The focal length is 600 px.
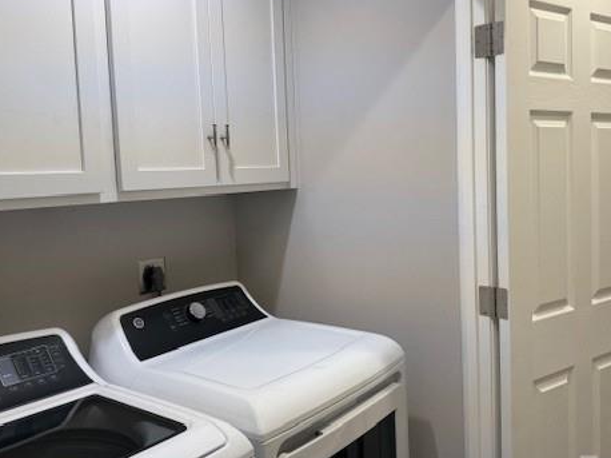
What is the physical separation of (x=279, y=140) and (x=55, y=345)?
0.99 m

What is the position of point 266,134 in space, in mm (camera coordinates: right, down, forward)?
(-135, -326, 2058)

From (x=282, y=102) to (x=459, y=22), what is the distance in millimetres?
676

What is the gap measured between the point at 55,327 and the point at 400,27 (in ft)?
4.58

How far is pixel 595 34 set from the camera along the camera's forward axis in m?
1.85

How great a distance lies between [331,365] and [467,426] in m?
0.58

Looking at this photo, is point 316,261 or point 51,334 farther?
point 316,261

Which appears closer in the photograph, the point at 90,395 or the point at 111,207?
the point at 90,395

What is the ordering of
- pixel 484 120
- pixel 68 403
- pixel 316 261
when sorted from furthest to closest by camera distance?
1. pixel 316 261
2. pixel 484 120
3. pixel 68 403

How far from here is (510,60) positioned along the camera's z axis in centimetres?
165

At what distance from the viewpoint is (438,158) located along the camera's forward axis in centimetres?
185

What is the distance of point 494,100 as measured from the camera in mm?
1690

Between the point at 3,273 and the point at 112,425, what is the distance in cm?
64

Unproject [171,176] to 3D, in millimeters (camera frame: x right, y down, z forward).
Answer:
(-388, -151, 1731)

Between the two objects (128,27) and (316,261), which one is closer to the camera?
(128,27)

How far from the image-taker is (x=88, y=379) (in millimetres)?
1534

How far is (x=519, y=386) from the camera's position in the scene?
176cm

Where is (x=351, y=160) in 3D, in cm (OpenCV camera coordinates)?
(16, -23, 206)

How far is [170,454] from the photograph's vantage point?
1.12m

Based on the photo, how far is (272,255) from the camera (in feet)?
7.61

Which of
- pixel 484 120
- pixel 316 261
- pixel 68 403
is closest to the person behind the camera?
pixel 68 403

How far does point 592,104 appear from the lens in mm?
1851

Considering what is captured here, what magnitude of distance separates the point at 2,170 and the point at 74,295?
61 centimetres
